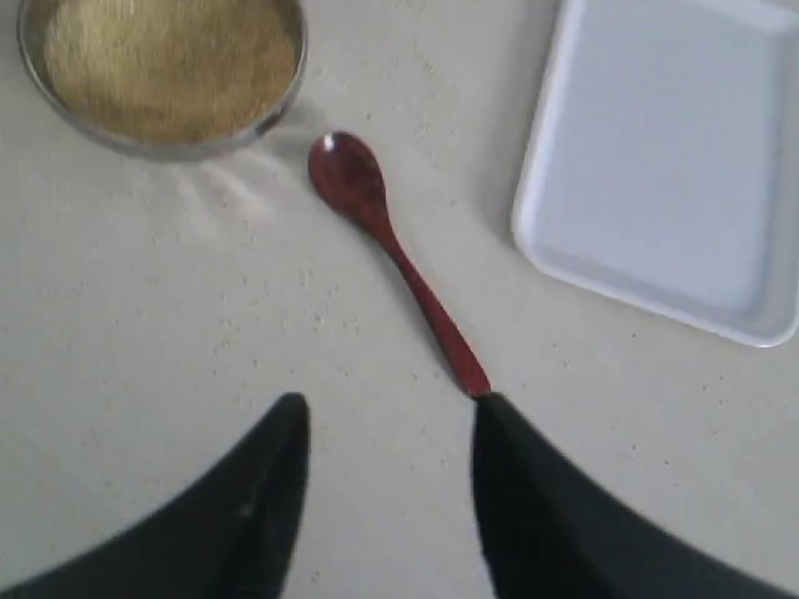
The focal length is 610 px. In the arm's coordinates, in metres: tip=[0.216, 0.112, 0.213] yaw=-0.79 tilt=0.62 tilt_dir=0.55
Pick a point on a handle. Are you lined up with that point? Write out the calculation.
Handle: pixel (470, 374)
Where the gripper would land if it went straight down: (321, 431)
Offset right in the picture ≈ 0.083 m
Offset up in the picture ≈ 0.032 m
Picture right, in the arm's axes = (cos(yaw), sin(yaw)) = (cos(-0.79), sin(-0.79)) = (0.704, -0.710)
Picture up, in the arm's axes = (-sin(yaw), cos(yaw)) = (0.710, 0.704)
Move = offset right × picture right + offset up × picture up = 0.083 × (0.704, -0.710) + 0.032 × (0.710, 0.704) = (0.081, -0.036) m
New position = tip + move = (0.216, 0.112) + (0.081, -0.036) = (0.297, 0.076) m
Distance to move = √(0.081² + (-0.036)²) = 0.089 m
Lined up (within 0.02 m)? 0.089 ≥ 0.02, so no
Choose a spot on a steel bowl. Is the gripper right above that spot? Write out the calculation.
Steel bowl: pixel (212, 146)
Where the gripper would land if it went straight down: (321, 431)
Offset right in the picture ≈ -0.061 m
Offset up in the picture ≈ 0.133 m
Picture right, in the arm's axes = (cos(yaw), sin(yaw)) = (cos(-0.79), sin(-0.79)) = (0.704, -0.710)
Picture up, in the arm's axes = (-sin(yaw), cos(yaw)) = (0.710, 0.704)
Move = offset right × picture right + offset up × picture up = -0.061 × (0.704, -0.710) + 0.133 × (0.710, 0.704) = (0.051, 0.137) m
New position = tip + move = (0.216, 0.112) + (0.051, 0.137) = (0.267, 0.249) m
Distance to move = √(0.051² + 0.137²) = 0.146 m
Lined up (within 0.02 m)? 0.146 ≥ 0.02, so no
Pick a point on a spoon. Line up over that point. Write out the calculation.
Spoon: pixel (345, 174)
Where the gripper would land if it went straight down: (321, 431)
Offset right in the picture ≈ 0.006 m
Offset up in the picture ≈ 0.147 m
Picture right, in the arm's axes = (cos(yaw), sin(yaw)) = (cos(-0.79), sin(-0.79)) = (0.704, -0.710)
Picture up, in the arm's axes = (-sin(yaw), cos(yaw)) = (0.710, 0.704)
Move = offset right × picture right + offset up × picture up = 0.006 × (0.704, -0.710) + 0.147 × (0.710, 0.704) = (0.109, 0.099) m
New position = tip + move = (0.216, 0.112) + (0.109, 0.099) = (0.325, 0.211) m
Distance to move = √(0.109² + 0.099²) = 0.147 m
Already lined up (within 0.02 m)? 0.147 ≥ 0.02, so no
